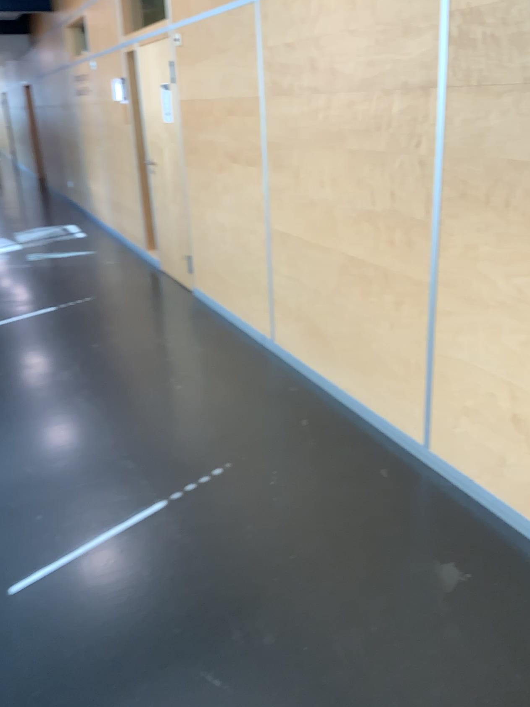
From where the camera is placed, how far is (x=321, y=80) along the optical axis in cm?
312

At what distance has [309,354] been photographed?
3.81 meters

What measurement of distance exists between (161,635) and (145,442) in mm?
1287

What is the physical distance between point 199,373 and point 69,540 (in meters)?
1.64

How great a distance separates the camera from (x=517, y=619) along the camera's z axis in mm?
2099

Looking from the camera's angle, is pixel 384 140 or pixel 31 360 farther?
pixel 31 360

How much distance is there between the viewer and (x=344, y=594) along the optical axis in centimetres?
224

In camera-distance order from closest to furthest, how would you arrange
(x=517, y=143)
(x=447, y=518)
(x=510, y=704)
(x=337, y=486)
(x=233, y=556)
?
1. (x=510, y=704)
2. (x=517, y=143)
3. (x=233, y=556)
4. (x=447, y=518)
5. (x=337, y=486)

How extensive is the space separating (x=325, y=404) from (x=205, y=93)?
7.45 feet

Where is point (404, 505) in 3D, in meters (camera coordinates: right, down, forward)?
(0.55, 0.61, 2.70)

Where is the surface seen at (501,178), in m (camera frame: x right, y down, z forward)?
(0.78, -0.58, 2.22)

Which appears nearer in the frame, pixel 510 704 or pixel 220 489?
pixel 510 704

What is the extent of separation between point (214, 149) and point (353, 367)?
1958 mm

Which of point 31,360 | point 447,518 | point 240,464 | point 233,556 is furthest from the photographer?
point 31,360

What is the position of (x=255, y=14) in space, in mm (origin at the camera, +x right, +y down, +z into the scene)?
(-50, -1830, 3633)

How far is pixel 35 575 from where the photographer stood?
94.0 inches

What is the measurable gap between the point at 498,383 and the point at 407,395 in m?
0.60

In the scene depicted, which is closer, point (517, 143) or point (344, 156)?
point (517, 143)

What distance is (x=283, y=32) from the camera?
3.37 meters

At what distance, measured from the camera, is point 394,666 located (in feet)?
6.39

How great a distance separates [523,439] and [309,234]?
5.29 ft

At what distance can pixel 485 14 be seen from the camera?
214 centimetres

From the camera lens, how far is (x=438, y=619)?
2115 mm
